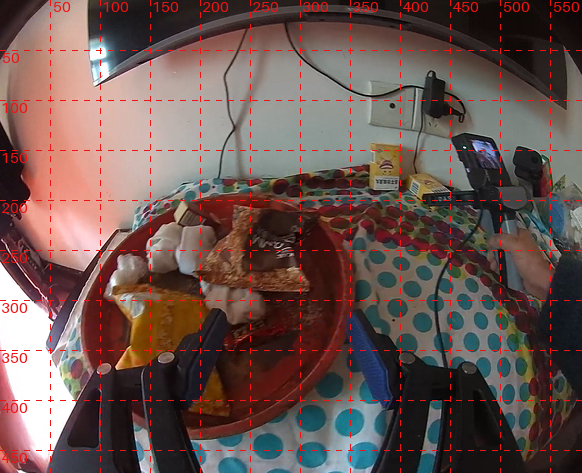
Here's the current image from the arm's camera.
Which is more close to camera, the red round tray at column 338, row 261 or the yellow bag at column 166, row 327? The yellow bag
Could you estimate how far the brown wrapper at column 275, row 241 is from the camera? Approximately 0.229m
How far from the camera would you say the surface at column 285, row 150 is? Approximately 0.422m
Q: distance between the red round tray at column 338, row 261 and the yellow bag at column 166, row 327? Approximately 0.173m
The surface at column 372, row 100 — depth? Approximately 0.328m
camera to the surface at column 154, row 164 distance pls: Approximately 0.469m
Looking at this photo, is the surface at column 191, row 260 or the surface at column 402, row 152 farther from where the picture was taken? The surface at column 402, row 152
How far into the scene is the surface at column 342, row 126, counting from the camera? Approximately 0.376m
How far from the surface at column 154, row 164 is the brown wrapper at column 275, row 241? Approximately 0.438m
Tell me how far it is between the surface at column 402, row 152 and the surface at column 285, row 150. Approximately 0.229m
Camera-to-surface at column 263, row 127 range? Approximately 0.397m
